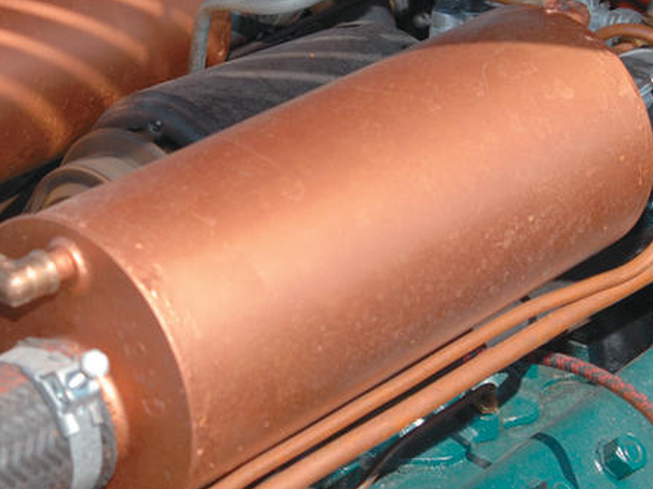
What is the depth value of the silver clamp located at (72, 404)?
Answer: ~88.1 cm
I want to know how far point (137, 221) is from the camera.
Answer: ~88.3 cm
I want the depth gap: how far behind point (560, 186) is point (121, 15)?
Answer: ~21.2 cm
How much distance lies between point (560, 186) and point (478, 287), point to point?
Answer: ~7.0 cm
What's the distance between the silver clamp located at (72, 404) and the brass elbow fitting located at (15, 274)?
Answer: ~6.7 cm
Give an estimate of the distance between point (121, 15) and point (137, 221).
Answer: ~34.4 cm
